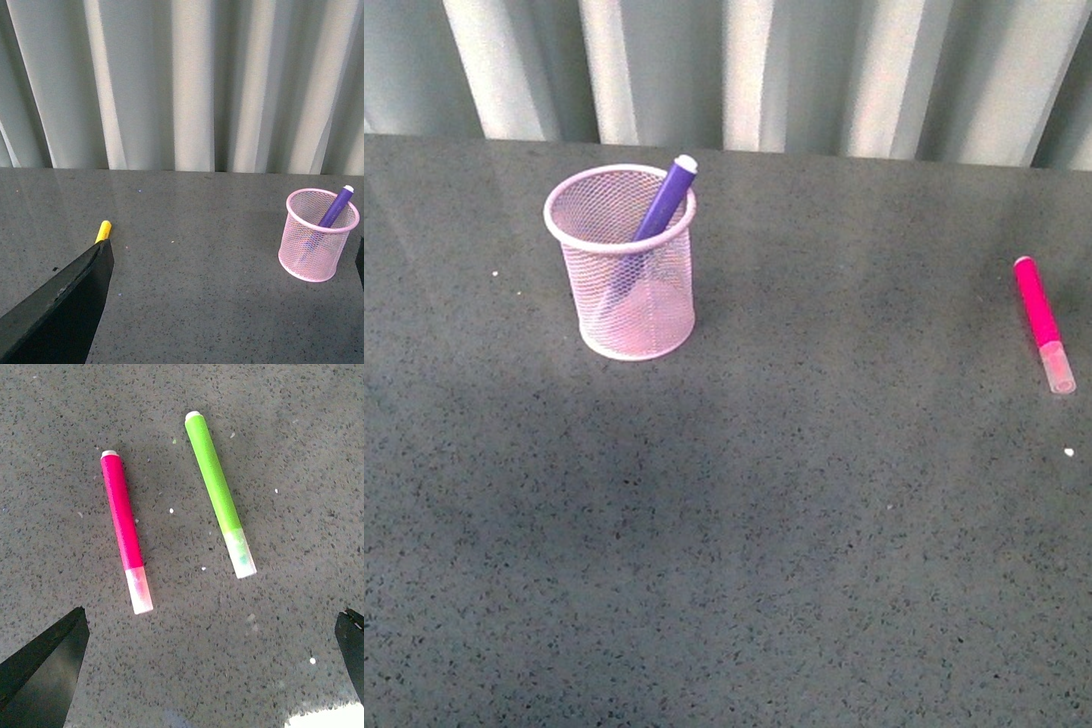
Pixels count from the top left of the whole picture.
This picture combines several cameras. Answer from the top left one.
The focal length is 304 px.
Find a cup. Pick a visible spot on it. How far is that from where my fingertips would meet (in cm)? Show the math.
Where the fingertips would meet: pixel (229, 250), depth ≈ 10.2 cm
Cup: pixel (317, 243), depth ≈ 36.9 cm
Ahead = object depth − fingertip depth = 36.9 − 10.2 = 26.7 cm
Right of the fingertips ≈ 13.1 cm
Down from the fingertips ≈ 4.9 cm
Straight-line distance = √(ahead² + right² + down²) = √(26.7² + 13.1² + 4.9²) = 30.1 cm
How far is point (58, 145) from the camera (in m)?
0.624
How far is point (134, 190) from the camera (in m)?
0.597
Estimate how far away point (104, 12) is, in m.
0.484
